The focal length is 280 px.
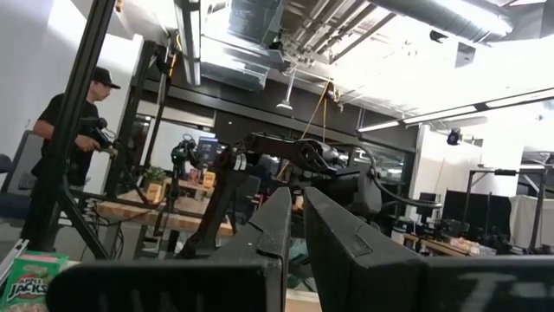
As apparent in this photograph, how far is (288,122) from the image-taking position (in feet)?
16.174

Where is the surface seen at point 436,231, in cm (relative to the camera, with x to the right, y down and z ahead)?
(220.1, 105.6, 386.4)

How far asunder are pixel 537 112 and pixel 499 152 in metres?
0.775

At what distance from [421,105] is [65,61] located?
4853 millimetres

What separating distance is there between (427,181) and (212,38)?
4.194 meters

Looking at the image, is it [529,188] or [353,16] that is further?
[529,188]

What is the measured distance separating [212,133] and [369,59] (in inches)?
103.59

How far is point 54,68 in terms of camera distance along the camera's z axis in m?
3.228

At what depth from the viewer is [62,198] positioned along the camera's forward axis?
670mm

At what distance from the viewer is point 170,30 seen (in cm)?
380.0

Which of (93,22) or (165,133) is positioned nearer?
(93,22)

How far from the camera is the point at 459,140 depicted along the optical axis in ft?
16.264

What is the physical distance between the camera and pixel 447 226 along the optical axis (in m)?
3.779

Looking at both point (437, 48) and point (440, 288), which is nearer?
point (440, 288)

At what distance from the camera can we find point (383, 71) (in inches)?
146.23

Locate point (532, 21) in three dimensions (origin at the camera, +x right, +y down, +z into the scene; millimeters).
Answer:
(1785, -928, 1958)

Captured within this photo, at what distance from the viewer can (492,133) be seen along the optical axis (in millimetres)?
4615

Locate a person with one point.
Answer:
(74, 148)
